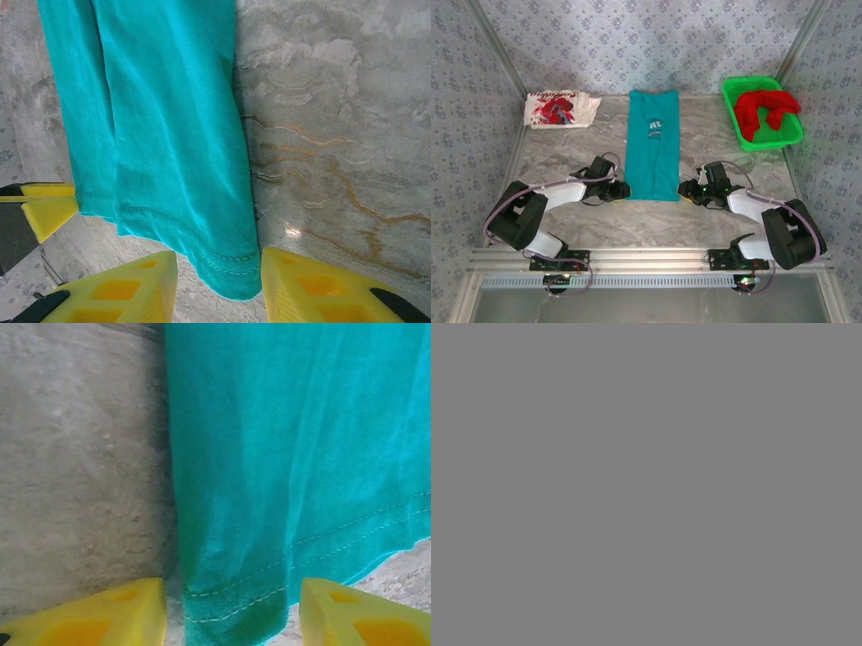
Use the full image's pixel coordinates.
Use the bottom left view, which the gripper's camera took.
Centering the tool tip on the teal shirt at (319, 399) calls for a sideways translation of 0.02 metres to the right.
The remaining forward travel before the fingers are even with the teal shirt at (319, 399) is 0.03 metres.
